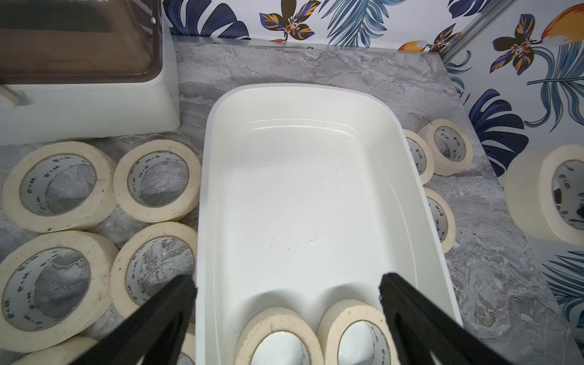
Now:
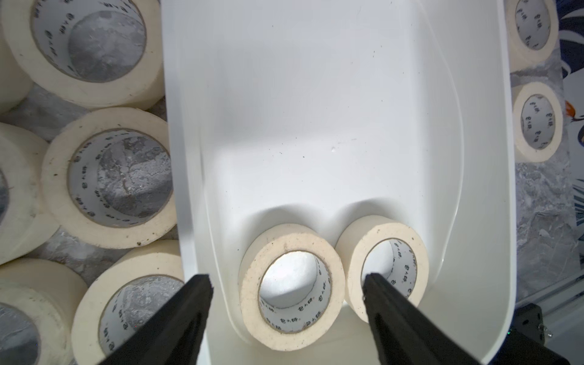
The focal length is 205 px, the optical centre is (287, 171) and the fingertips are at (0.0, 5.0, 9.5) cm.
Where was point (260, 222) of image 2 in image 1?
[254, 306]
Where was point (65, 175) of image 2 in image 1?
[125, 269]
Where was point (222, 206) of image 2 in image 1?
[225, 291]
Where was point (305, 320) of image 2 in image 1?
out of view
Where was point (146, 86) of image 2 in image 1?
[184, 207]
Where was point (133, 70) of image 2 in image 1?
[178, 198]
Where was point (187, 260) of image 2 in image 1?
[198, 339]
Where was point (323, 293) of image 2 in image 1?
out of view
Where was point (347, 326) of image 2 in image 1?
out of view
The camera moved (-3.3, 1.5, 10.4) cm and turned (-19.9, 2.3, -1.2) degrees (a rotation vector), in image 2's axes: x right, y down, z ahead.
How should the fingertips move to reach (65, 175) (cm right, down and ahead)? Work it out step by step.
Match in image 1: (125, 269)
Lens distortion: small
Corrected for the turn = (125, 269) rotated by (19.9, -2.3, 1.2) degrees = (126, 190)
Parallax in x = 126 - 65 = 61 px
Pixels from centre = 126 - 287 = -161 px
Depth = (focal length * move right - pixels from centre * move ahead) / parallax = (205 * (-3.3) - (-161) * 10.4) / 61 = (-676.5 - (-1674.4)) / 61 = 997.9 / 61 = 16.4 cm
Right of the camera = (x - centre x) * depth / focal length = (65 - 287) * 16.4 / 205 = -17.8 cm
Down from the camera = (y - centre y) * depth / focal length = (175 - 171) * 16.4 / 205 = 0.3 cm
From the fingertips = (right, down, depth) - fingertips = (-17.8, 0.3, 16.4) - (0.0, 5.0, 9.5) = (-17.8, -4.7, 6.9) cm
Is that point where the fingertips would close? no
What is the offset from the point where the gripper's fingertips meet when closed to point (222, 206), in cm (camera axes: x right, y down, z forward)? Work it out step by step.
Match in image 1: (225, 291)
Lens distortion: small
Corrected for the turn = (225, 291) rotated by (19.9, -2.3, 1.2) degrees = (223, 208)
Parallax in y = 208 - 206 = 2 px, too small to triangulate
Depth: about 22.7 cm
Right of the camera: about -7.2 cm
Down from the camera: about 3.7 cm
From the fingertips = (right, down, depth) - fingertips = (-7.2, 3.7, 22.7) - (0.0, 5.0, 9.5) = (-7.2, -1.3, 13.2) cm
Is that point where the fingertips would close? no
